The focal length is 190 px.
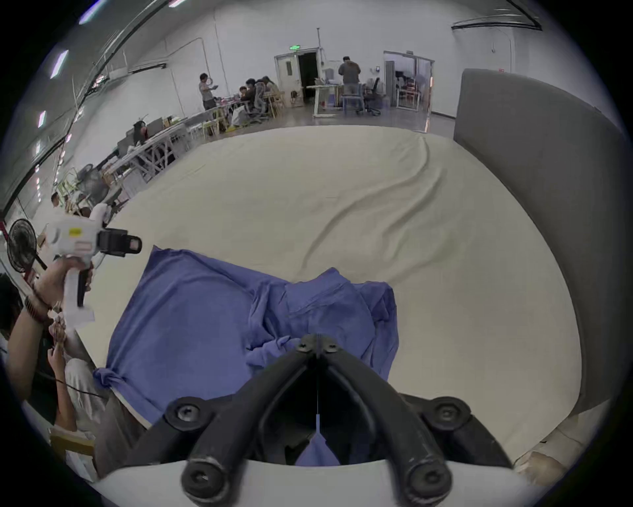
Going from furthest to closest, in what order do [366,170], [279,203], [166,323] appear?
1. [366,170]
2. [279,203]
3. [166,323]

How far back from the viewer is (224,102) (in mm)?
3369

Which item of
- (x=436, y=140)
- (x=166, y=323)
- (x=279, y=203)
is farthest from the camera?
(x=436, y=140)

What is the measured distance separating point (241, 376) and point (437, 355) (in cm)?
27.5

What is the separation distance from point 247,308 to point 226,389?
131 millimetres

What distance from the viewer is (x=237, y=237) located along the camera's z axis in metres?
0.395

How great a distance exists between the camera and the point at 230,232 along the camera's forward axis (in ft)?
1.336

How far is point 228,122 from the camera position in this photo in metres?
3.660

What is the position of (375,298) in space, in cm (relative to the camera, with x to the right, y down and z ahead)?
(8.2, 6.2, 24.7)

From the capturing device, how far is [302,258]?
1.106ft

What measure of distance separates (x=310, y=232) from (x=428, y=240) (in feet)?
0.797

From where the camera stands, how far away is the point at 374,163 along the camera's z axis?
572 millimetres

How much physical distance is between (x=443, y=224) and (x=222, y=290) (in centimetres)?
48.0

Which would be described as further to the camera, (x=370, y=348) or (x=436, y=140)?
(x=436, y=140)

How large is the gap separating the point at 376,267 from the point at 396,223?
0.414ft

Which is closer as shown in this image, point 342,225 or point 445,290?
point 445,290

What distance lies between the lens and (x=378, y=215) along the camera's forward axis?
0.395m

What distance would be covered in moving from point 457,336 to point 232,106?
5.410 m

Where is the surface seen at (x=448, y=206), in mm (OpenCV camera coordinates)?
(348, -124, 403)

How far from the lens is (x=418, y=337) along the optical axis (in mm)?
225

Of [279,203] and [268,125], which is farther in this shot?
[268,125]

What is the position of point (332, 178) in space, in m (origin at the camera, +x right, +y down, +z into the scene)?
(0.047, -0.221, 0.520)

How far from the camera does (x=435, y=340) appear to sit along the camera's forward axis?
0.217 meters
